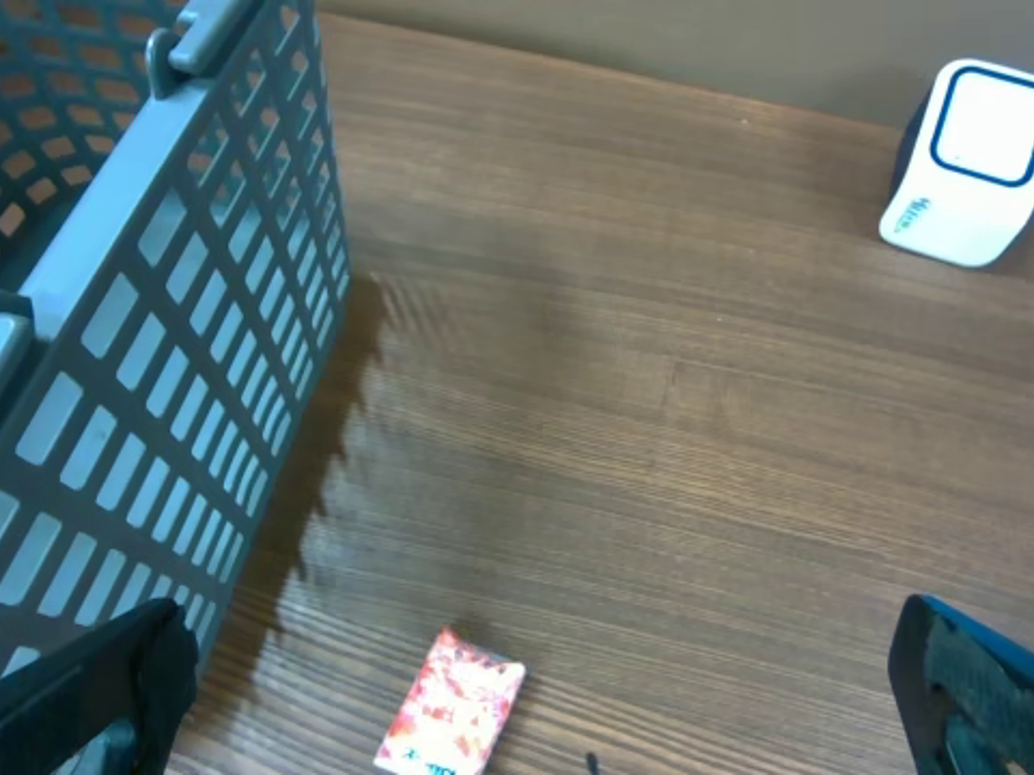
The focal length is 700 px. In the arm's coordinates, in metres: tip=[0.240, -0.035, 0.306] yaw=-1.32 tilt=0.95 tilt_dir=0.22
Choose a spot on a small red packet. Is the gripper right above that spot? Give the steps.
Small red packet: at (453, 711)
Going straight down, the gripper lands at: (516, 732)
Gap right in the picture ≈ -0.032 m
Gap up in the picture ≈ 0.008 m
Picture right, in the arm's axes = (cos(yaw), sin(yaw)) = (cos(-1.32), sin(-1.32)) = (0.248, -0.969)
Picture up, in the arm's axes = (-sin(yaw), cos(yaw)) = (0.969, 0.248)
Move = gap right × picture right + gap up × picture up = -0.032 × (0.248, -0.969) + 0.008 × (0.969, 0.248) = (0.000, 0.033) m
Goal = tip + move = (0.240, -0.035) + (0.000, 0.033) = (0.240, -0.002) m
Length of the move = √(0.000² + 0.033²) = 0.033 m
Lined up (within 0.02 m)? 0.033 ≥ 0.02, so no
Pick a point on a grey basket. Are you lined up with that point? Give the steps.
Grey basket: at (72, 453)
Going straight down, the gripper lands at: (516, 732)
Gap right in the picture ≈ -0.137 m
Gap up in the picture ≈ 0.065 m
Picture right, in the arm's axes = (cos(yaw), sin(yaw)) = (cos(-1.32), sin(-1.32)) = (0.248, -0.969)
Picture up, in the arm's axes = (-sin(yaw), cos(yaw)) = (0.969, 0.248)
Move = gap right × picture right + gap up × picture up = -0.137 × (0.248, -0.969) + 0.065 × (0.969, 0.248) = (0.029, 0.149) m
Goal = tip + move = (0.240, -0.035) + (0.029, 0.149) = (0.269, 0.114) m
Length of the move = √(0.029² + 0.149²) = 0.152 m
Lined up (within 0.02 m)? 0.152 ≥ 0.02, so no
